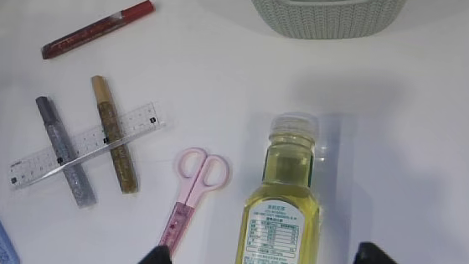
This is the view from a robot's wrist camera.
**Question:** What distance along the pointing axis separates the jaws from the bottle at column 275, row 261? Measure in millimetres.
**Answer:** 146 mm

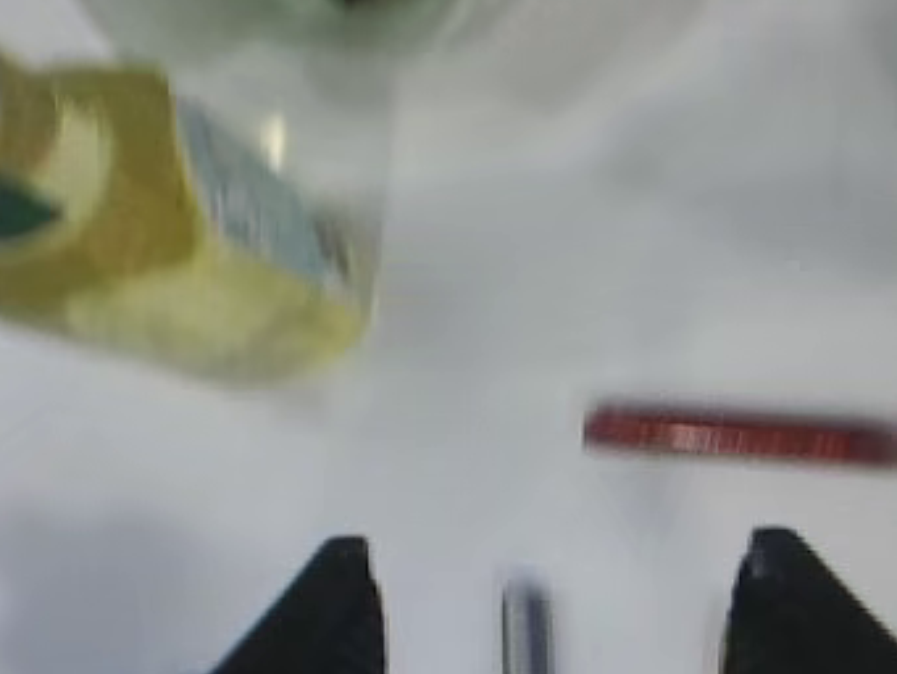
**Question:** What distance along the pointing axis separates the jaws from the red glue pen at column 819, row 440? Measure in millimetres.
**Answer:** 213 mm

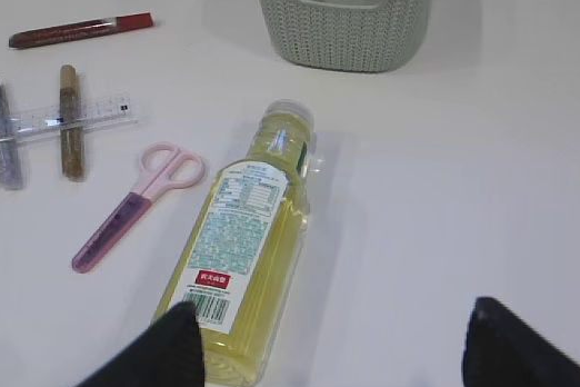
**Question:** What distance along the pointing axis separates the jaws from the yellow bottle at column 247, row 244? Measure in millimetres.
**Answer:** 179 mm

